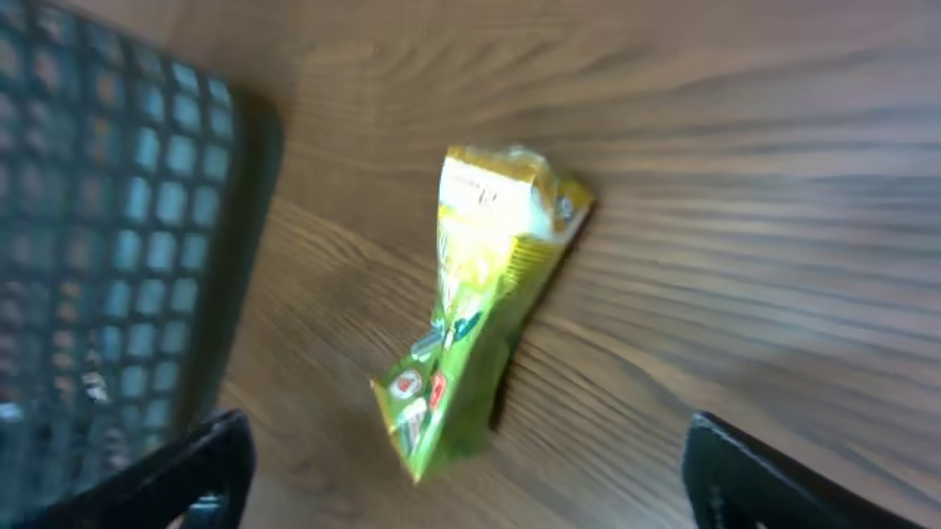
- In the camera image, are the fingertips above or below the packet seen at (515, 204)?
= below
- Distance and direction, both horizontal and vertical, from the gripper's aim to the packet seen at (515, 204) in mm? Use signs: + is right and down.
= (+17, -17)
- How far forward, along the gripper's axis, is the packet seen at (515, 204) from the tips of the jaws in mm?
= 97
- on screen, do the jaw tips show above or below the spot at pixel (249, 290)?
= below
